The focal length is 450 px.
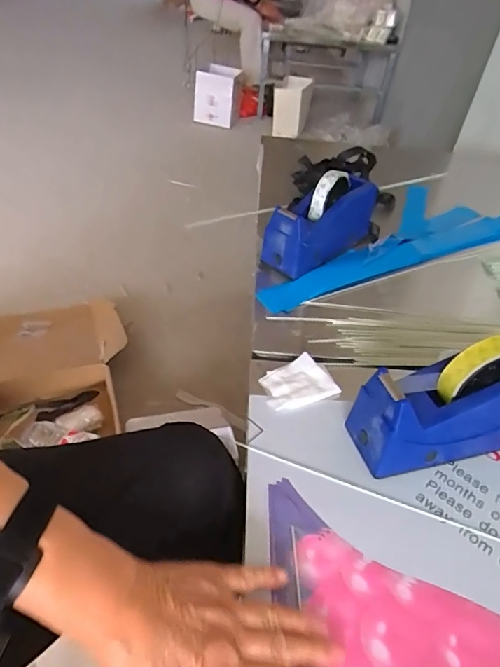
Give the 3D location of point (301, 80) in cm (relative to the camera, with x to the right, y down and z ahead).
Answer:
(27.6, -135.5, 242.9)

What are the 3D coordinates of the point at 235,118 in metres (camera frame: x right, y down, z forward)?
(-0.084, -1.252, 2.647)

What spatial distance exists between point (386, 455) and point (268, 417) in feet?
0.431

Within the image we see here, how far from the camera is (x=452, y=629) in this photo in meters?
0.346

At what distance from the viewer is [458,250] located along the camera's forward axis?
780mm

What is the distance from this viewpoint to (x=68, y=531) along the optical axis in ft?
0.930

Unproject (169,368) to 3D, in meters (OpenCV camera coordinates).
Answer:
(-0.243, 0.104, 1.363)

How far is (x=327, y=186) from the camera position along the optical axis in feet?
2.168

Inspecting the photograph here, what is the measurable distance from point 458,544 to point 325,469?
0.425 feet

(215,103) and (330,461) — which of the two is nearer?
(330,461)

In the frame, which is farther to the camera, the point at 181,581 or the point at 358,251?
the point at 358,251

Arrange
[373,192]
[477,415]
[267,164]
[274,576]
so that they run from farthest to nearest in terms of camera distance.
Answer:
[267,164] > [373,192] > [477,415] > [274,576]

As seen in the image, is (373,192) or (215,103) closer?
(373,192)

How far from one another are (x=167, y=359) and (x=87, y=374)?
38.4 cm

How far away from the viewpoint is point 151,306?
57.06 inches

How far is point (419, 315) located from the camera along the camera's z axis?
2.064 ft

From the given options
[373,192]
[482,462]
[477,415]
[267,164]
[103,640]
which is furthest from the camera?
[267,164]

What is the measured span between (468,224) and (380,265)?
0.790 feet

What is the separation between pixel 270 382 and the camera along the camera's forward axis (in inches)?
20.50

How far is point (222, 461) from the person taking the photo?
0.426 m

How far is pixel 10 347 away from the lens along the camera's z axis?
1.124 metres

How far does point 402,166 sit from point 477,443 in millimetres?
924

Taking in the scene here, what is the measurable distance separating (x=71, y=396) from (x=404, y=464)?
804 millimetres
